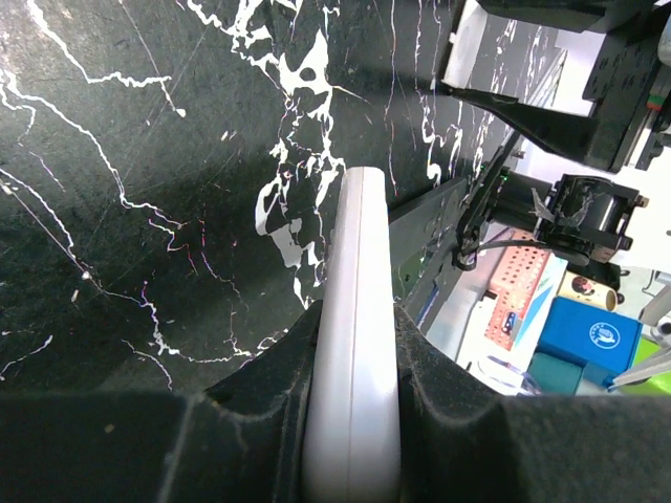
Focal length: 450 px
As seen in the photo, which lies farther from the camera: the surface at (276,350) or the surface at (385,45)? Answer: the surface at (385,45)
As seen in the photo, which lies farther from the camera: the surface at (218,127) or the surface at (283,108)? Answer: the surface at (283,108)
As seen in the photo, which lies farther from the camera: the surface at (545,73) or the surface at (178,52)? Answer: the surface at (545,73)
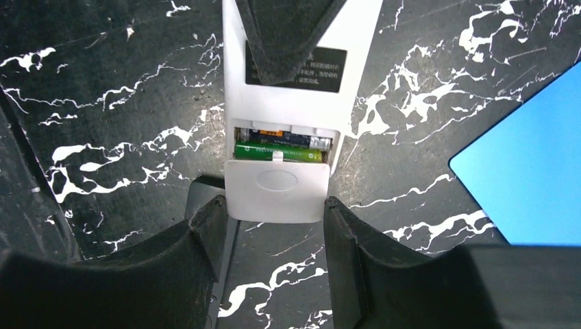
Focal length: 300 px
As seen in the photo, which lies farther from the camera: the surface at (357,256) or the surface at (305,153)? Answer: the surface at (305,153)
